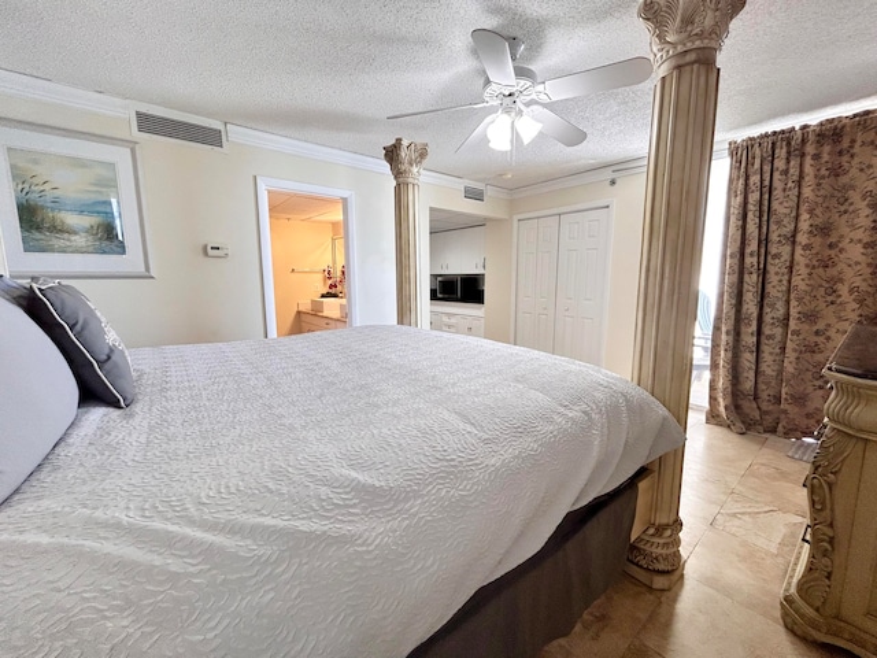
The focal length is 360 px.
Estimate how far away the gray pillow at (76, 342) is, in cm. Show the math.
Opposite edges: (37, 281), (127, 407)
True size ≈ 42.3 cm
Size in pixels = sqrt((127 - 37)^2 + (407 - 281)^2) = 155 px
Distance = focal length * true size / size in pixels = 360 * 42.3 / 155 = 98.2 cm
